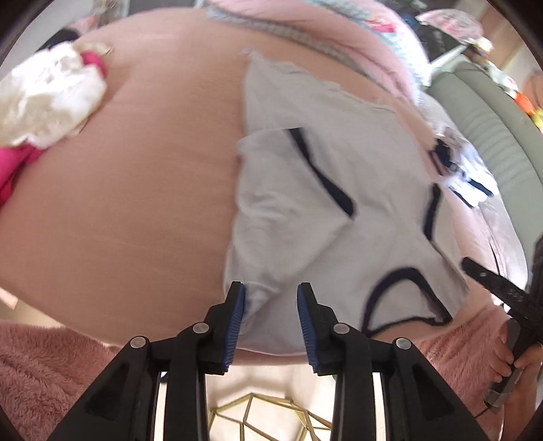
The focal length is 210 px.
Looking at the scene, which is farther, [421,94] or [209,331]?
[421,94]

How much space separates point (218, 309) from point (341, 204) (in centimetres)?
14.3

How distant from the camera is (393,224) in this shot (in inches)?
8.14

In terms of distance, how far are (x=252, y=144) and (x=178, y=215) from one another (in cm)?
9.6

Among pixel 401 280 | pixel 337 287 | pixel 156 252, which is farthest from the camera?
pixel 401 280

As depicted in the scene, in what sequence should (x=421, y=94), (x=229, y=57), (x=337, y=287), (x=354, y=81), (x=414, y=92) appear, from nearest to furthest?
(x=337, y=287), (x=229, y=57), (x=354, y=81), (x=414, y=92), (x=421, y=94)

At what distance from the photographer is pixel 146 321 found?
110 mm

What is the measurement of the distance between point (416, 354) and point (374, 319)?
116mm

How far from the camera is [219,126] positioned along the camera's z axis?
213 mm

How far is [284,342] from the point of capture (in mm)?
126

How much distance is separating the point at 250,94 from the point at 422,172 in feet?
1.020

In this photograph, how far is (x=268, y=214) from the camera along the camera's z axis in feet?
0.530

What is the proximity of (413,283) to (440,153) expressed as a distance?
434mm

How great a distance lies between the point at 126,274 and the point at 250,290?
0.289 feet

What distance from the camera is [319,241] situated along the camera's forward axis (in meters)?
0.164

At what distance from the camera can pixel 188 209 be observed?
15.6 cm

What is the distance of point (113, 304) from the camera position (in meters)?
0.105

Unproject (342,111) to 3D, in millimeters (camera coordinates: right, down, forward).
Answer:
(126, -197, 329)

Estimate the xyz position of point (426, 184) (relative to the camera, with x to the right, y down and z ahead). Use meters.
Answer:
(0.246, -0.061, 0.271)

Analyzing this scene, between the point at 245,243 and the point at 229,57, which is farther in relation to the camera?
the point at 229,57

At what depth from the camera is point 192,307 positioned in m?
0.125

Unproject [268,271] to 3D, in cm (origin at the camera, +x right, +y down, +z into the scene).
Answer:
(-0.2, 3.4, 14.1)

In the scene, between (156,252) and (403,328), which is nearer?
(156,252)
